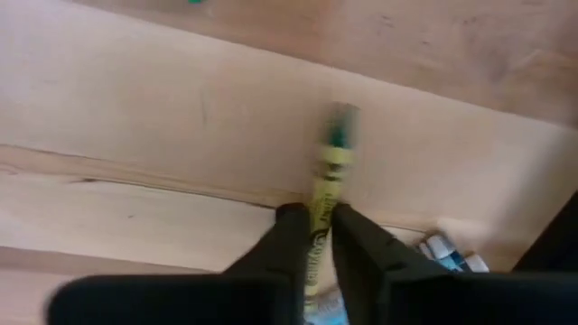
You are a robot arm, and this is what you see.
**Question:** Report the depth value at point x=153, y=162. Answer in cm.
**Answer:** 9.0

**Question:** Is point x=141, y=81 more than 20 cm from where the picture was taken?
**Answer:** No.

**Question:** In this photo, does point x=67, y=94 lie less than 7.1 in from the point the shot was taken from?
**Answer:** Yes.

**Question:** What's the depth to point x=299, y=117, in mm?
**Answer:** 88

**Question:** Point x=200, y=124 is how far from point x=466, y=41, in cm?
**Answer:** 7.9

